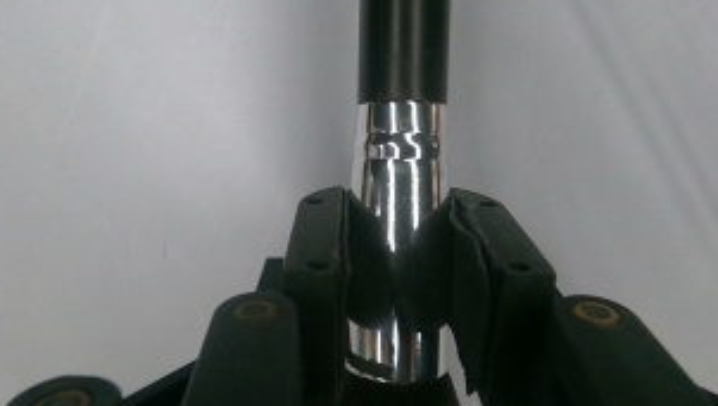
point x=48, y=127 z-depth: 5.1 in
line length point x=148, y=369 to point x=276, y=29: 3.7 in
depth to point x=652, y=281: 5.3 in
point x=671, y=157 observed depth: 5.2 in
